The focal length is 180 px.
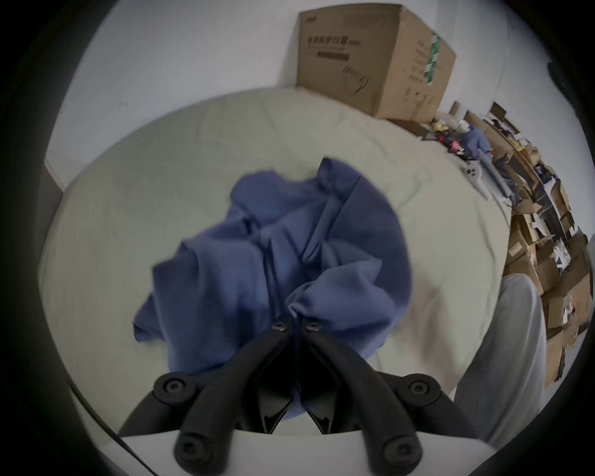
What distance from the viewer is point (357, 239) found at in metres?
0.163

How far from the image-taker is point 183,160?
299 millimetres

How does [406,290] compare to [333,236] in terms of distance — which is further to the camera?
[333,236]

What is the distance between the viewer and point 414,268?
204 millimetres

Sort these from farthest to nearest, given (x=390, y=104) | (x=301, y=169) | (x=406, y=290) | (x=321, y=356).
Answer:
(x=390, y=104) > (x=301, y=169) > (x=406, y=290) > (x=321, y=356)

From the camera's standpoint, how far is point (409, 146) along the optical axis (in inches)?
15.81

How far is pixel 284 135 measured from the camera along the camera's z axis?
1.162 feet

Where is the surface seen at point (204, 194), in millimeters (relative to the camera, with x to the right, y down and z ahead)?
(-147, -70, 247)

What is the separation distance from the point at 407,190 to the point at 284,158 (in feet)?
0.795

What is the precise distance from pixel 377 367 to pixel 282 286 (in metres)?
0.134

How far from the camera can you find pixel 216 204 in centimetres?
23.6

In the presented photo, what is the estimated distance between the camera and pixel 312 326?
0.290 feet

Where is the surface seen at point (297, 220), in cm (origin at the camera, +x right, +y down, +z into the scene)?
(0.0, -1.9, 18.6)

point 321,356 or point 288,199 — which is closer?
point 321,356

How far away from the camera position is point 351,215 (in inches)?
7.05

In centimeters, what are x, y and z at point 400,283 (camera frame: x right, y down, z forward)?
(8.7, 3.8, 13.0)

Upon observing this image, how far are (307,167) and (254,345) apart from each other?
285 mm

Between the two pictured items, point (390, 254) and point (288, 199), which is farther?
point (288, 199)

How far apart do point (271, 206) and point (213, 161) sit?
195mm

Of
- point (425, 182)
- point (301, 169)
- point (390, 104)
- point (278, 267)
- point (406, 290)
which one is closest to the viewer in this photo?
point (406, 290)

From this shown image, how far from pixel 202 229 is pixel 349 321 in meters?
0.205

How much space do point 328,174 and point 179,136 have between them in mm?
446

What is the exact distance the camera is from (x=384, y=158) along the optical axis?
33.9cm
